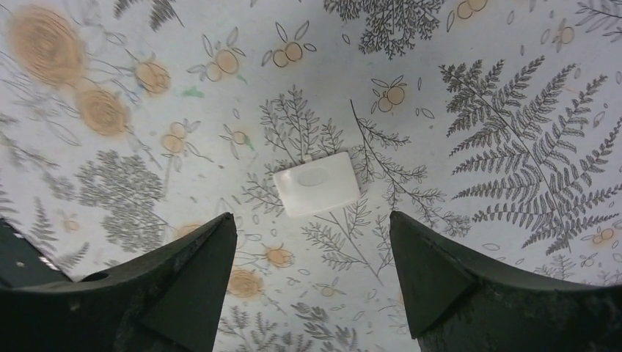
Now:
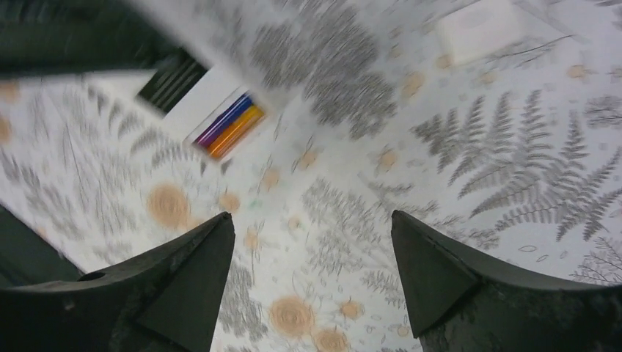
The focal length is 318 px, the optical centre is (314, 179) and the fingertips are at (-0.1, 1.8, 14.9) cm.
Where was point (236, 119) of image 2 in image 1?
out of view
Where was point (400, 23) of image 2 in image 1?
out of view
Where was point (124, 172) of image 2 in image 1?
out of view
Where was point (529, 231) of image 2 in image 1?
[502, 230]
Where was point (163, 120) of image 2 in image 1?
out of view
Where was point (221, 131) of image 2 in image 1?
out of view
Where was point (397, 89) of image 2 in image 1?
[448, 2]
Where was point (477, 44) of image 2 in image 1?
out of view
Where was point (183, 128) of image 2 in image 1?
out of view
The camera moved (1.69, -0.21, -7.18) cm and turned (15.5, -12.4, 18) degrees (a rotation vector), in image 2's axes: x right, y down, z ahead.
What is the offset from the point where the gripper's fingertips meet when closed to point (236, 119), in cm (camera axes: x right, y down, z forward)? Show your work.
Same point in image 1: out of view, so can't triangulate
Depth ≈ 18.4 cm
Right of the camera = (x − centre x) × depth / focal length = (236 − 314) × 18.4 / 318 = -4.5 cm
Down from the camera = (y − centre y) × depth / focal length = (119 − 179) × 18.4 / 318 = -3.5 cm
Offset = (right, down, depth) − fingertips = (-4.5, -3.5, 18.4) − (-0.1, 1.8, 14.9) = (-4.4, -5.3, 3.5) cm
If I closed now, would that point be between the fingertips? no
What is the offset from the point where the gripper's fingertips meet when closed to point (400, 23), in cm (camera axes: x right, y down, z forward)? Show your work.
Same point in image 1: out of view, so can't triangulate
Depth ≈ 22.6 cm
Right of the camera = (x − centre x) × depth / focal length = (400 − 314) × 22.6 / 318 = 6.1 cm
Down from the camera = (y − centre y) × depth / focal length = (23 − 179) × 22.6 / 318 = -11.1 cm
Offset = (right, down, depth) − fingertips = (6.1, -11.1, 22.6) − (-0.1, 1.8, 14.9) = (6.2, -12.9, 7.7) cm
If I closed now, would that point be between the fingertips? no
